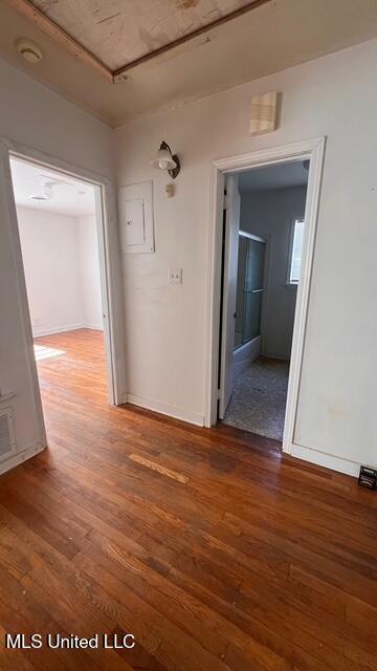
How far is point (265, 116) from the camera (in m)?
1.649
